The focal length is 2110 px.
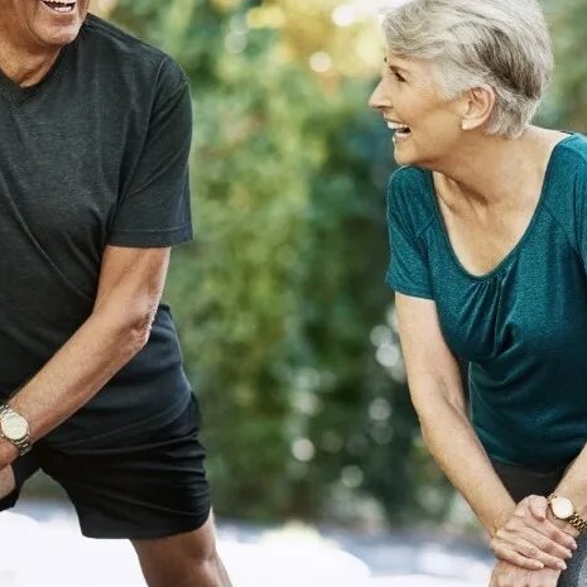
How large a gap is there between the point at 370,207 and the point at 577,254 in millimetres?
16603

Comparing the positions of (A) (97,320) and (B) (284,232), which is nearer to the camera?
(A) (97,320)

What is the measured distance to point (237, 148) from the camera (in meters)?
19.8

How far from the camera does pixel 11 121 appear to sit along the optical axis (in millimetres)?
4650

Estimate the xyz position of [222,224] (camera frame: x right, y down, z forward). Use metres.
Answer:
(-0.66, -0.65, 19.77)

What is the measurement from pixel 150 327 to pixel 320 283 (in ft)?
52.3

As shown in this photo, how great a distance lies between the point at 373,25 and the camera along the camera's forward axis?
17.4m

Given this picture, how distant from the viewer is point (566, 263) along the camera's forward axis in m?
4.45

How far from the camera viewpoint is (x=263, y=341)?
65.0ft

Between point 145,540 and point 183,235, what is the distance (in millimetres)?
732

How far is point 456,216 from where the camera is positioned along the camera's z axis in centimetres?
467

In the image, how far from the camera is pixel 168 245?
470cm

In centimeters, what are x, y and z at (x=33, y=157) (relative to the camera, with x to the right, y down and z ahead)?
(-57, -30, 463)

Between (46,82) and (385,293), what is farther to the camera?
(385,293)

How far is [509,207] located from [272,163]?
15.2m

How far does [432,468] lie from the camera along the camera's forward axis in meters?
22.1

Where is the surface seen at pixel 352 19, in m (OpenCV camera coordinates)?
(0.48, -2.22, 17.25)

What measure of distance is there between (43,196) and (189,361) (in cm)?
1538

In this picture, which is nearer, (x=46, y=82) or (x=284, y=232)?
(x=46, y=82)

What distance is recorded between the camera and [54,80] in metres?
4.73

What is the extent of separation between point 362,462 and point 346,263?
78.6 inches
